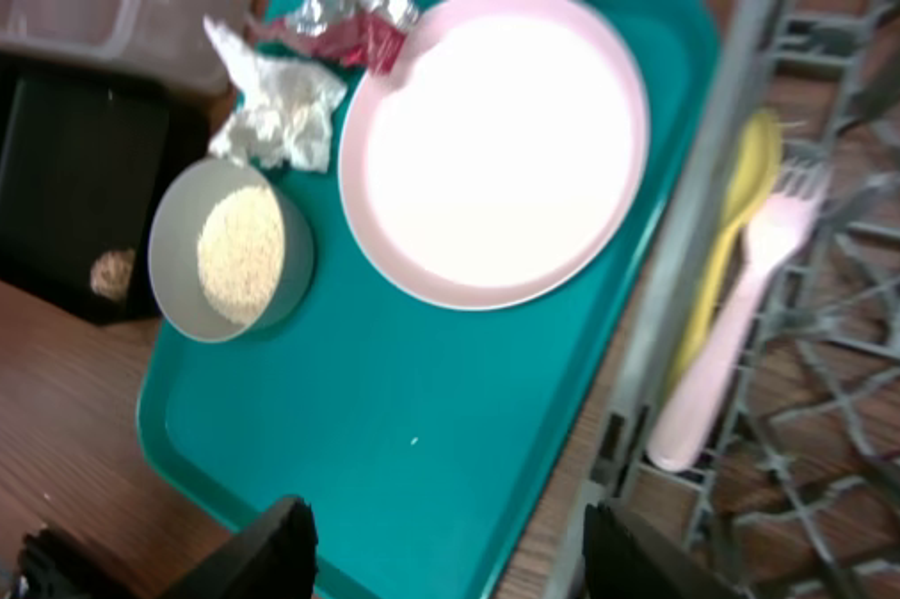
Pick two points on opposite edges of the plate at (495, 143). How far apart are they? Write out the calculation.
Real span ≈ 18.7 cm
Edges: (340, 155), (646, 155)
Span in the image = 646 - 340 = 306 px
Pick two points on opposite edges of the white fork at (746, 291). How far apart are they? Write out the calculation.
Real span ≈ 15.5 cm
Edges: (659, 466), (811, 163)
Span in the image = sqrt((811 - 659)^2 + (466 - 163)^2) = 339 px
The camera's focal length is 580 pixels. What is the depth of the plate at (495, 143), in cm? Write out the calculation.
Distance = focal length * real span / span in the image = 580 * 18.7 / 306 = 35.4 cm
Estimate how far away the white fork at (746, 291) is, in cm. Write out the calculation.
Distance = focal length * real span / span in the image = 580 * 15.5 / 339 = 26.5 cm
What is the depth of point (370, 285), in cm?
38.1
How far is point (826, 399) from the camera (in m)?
0.273
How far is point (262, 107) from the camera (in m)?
0.373
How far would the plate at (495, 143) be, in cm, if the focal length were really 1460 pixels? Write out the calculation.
Distance = focal length * real span / span in the image = 1460 * 18.7 / 306 = 89.2 cm
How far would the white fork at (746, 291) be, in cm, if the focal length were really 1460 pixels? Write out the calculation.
Distance = focal length * real span / span in the image = 1460 * 15.5 / 339 = 66.8 cm
